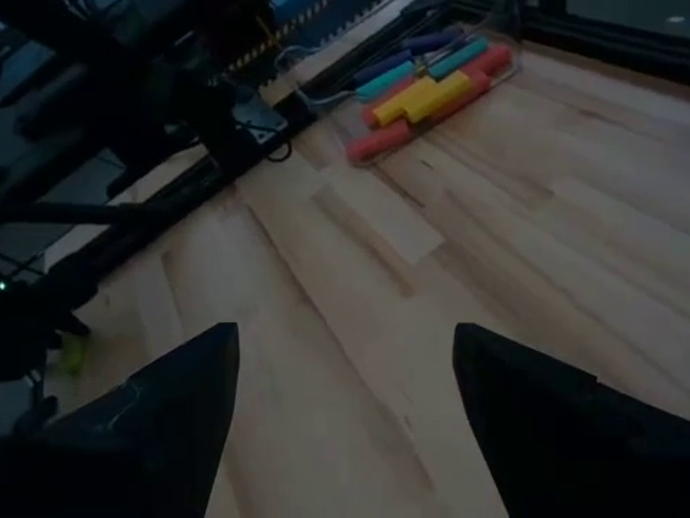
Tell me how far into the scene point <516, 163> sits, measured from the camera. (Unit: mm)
about 467 millimetres
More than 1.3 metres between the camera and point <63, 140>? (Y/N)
N
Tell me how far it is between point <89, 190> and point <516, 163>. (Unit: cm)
about 83 centimetres
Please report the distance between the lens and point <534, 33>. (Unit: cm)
about 57 centimetres
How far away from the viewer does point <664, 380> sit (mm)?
about 310 millimetres
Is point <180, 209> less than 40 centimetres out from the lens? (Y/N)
N
